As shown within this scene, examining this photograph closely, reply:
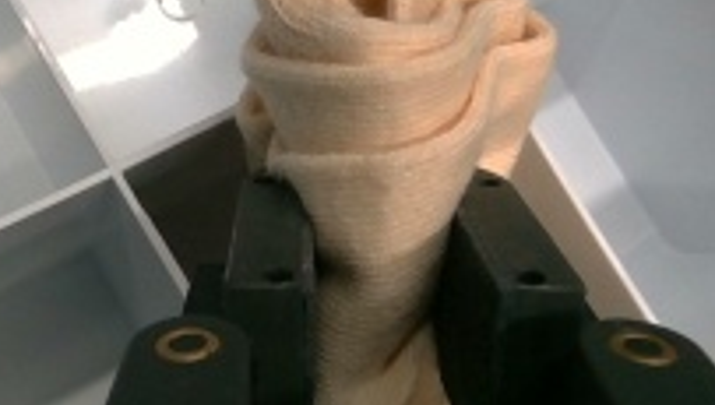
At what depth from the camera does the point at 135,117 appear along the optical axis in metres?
0.158

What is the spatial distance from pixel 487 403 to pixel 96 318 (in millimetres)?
92

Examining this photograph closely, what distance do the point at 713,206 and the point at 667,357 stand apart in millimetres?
129

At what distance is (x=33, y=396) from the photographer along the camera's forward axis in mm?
138

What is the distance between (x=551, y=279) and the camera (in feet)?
0.252

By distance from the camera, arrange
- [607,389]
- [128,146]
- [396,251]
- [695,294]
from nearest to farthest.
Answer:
[607,389], [396,251], [128,146], [695,294]

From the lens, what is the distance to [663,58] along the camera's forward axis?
0.177 meters

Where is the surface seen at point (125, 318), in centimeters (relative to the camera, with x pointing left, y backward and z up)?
(4.6, -14.7, -2.3)

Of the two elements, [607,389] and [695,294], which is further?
[695,294]

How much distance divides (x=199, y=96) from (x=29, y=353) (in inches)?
2.48

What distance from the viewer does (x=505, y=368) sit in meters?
0.077

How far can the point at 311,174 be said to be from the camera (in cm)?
8.8

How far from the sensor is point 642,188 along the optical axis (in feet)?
0.652

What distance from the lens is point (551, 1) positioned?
7.40 inches

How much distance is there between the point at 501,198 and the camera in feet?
0.311

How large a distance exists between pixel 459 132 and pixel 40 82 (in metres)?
0.067

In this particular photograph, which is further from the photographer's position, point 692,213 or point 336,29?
point 692,213

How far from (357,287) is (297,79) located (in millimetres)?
25

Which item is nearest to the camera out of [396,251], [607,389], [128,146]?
[607,389]

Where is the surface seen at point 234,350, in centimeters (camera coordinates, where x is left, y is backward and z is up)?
(1.1, -6.8, -1.3)

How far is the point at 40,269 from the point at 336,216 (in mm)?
75

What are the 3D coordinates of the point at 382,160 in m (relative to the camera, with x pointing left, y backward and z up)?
(-0.003, -0.085, 0.005)

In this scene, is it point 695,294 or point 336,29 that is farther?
point 695,294
